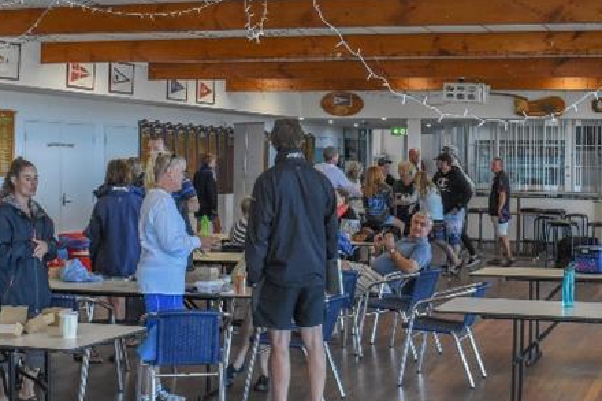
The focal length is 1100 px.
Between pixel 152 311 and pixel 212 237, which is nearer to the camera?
pixel 152 311

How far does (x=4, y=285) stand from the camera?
5.96 meters

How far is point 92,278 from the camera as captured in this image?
7315 mm

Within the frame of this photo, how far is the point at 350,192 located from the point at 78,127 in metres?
5.51

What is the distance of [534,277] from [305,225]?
2552 mm

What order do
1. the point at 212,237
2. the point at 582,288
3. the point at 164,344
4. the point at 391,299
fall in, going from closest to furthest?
1. the point at 164,344
2. the point at 391,299
3. the point at 212,237
4. the point at 582,288

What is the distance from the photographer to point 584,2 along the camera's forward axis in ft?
31.0

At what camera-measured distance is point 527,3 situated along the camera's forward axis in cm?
951

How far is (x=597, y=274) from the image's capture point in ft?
25.9

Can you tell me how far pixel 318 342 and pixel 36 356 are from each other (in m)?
2.53

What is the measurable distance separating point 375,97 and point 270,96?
6.09 feet

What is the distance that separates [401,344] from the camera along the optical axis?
28.0ft

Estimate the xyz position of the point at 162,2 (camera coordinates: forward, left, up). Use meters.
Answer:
(10.64, 1.33, 1.91)

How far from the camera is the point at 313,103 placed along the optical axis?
791 inches

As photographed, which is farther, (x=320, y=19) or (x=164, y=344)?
(x=320, y=19)

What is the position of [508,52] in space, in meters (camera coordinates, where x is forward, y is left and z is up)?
(12.33, -2.35, 1.68)

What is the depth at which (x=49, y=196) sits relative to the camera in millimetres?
14687

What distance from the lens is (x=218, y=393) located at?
6610mm

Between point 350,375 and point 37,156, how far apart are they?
8.44m

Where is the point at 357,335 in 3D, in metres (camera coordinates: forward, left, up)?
(7.99, -0.41, -0.98)

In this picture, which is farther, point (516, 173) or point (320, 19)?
point (516, 173)

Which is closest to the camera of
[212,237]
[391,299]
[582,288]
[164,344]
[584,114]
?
[164,344]

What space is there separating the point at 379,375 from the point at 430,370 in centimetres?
40
